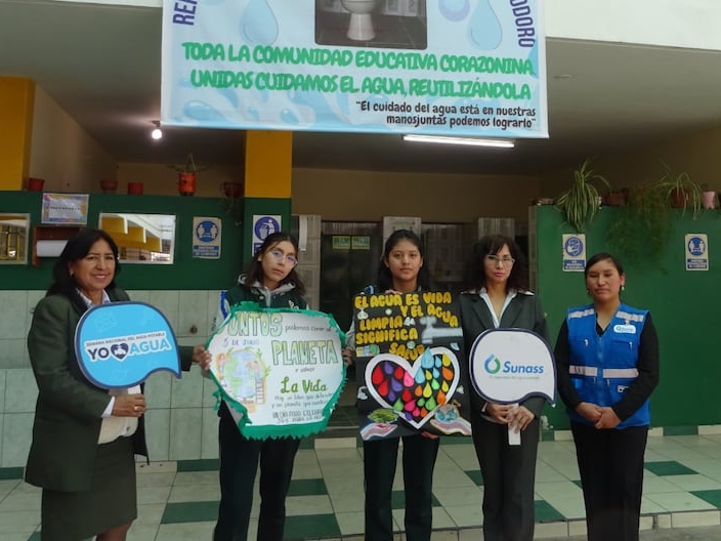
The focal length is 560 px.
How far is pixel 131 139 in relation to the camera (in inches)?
257

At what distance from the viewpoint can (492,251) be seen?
2.26 m

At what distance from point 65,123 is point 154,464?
10.9 feet

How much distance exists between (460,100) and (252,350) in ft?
5.60

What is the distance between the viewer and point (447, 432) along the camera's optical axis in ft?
6.93

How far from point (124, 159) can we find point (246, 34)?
5.40m

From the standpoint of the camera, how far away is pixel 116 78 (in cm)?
437

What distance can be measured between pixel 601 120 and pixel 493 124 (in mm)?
2922

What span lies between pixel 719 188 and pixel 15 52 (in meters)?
6.03

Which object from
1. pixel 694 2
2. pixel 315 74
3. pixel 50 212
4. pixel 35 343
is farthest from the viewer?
pixel 50 212

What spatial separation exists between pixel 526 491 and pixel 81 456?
1.59m

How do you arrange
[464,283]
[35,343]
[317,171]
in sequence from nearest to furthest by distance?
1. [35,343]
2. [464,283]
3. [317,171]

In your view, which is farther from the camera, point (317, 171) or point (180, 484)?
point (317, 171)

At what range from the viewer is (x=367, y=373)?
2.15m

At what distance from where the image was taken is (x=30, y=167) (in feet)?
14.9

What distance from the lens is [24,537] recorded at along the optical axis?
9.84ft

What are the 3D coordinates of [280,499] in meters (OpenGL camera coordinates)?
(-0.31, -0.90, -2.23)

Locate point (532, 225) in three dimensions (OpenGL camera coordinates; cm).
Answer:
(152, 39, -492)

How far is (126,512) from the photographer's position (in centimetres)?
203

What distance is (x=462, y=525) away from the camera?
3.04 metres

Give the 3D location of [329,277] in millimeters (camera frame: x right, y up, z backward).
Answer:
(-393, -85, -7275)

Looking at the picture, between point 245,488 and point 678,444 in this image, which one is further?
point 678,444
